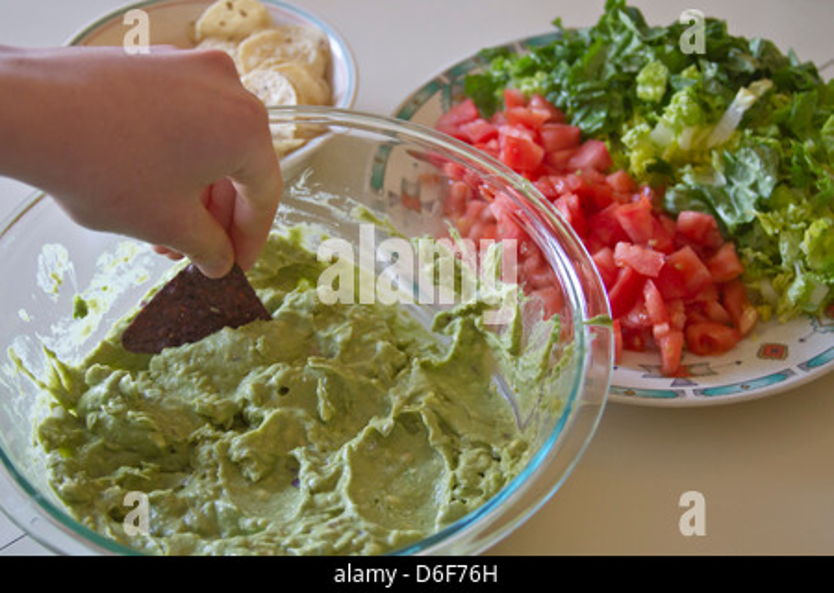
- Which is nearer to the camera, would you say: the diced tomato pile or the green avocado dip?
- The green avocado dip.
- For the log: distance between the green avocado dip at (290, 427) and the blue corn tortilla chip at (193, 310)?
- 6.2 cm.
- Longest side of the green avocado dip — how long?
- 19.5 cm.
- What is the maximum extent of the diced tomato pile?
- 16.8 cm.
